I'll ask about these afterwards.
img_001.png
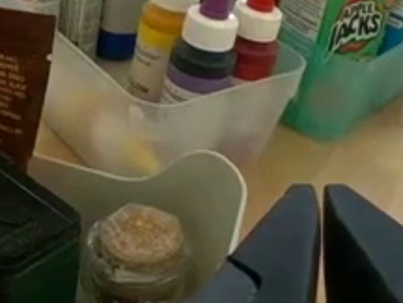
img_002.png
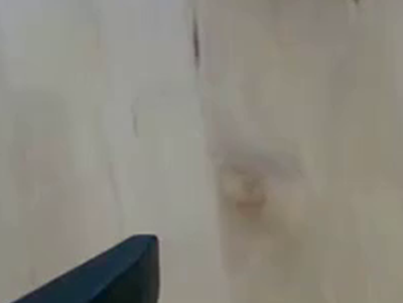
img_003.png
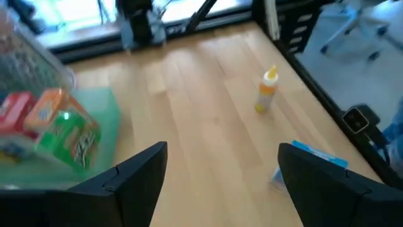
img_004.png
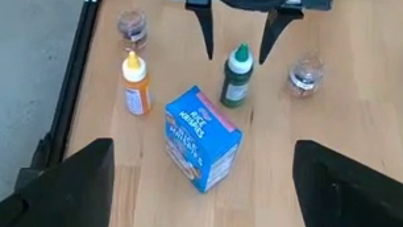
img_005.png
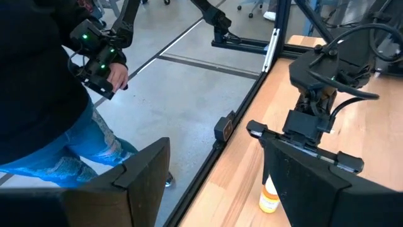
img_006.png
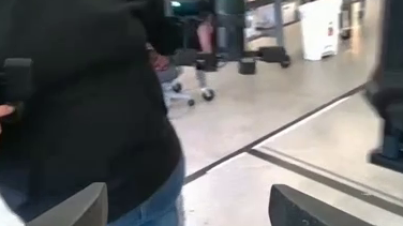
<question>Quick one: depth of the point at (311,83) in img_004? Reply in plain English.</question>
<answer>It's 56.2 centimetres away.</answer>
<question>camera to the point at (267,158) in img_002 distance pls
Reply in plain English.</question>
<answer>Its depth is about 33.2 centimetres.</answer>
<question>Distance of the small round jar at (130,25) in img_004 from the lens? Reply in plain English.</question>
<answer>57.5 centimetres, roughly.</answer>
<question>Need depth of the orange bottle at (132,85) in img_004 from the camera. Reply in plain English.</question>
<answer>Looks like 50.3 centimetres.</answer>
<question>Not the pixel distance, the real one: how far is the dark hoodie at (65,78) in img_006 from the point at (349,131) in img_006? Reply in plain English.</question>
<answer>Roughly 244.0 centimetres.</answer>
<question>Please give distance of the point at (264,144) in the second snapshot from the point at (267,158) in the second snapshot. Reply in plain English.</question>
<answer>Close to 0.7 centimetres.</answer>
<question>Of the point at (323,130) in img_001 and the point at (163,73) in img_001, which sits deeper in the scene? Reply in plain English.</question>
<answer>The point at (323,130) in img_001 is the farther one.</answer>
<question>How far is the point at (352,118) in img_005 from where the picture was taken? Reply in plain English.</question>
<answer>The depth is 52.9 centimetres.</answer>
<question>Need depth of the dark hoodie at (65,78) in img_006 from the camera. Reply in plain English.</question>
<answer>49.4 centimetres or so.</answer>
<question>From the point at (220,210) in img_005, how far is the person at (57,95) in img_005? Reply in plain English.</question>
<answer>It's about 49.3 centimetres.</answer>
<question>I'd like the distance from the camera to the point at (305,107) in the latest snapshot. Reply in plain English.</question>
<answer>It's 307.8 centimetres away.</answer>
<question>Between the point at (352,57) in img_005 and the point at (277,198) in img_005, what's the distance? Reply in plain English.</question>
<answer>I'd say 26.0 centimetres.</answer>
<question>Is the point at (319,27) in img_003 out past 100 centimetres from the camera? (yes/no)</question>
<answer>yes</answer>
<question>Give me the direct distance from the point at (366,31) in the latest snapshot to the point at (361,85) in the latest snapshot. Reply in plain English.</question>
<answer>About 208.2 centimetres, straight-line.</answer>
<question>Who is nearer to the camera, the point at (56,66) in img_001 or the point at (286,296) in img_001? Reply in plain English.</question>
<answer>The closer one is the point at (286,296) in img_001.</answer>
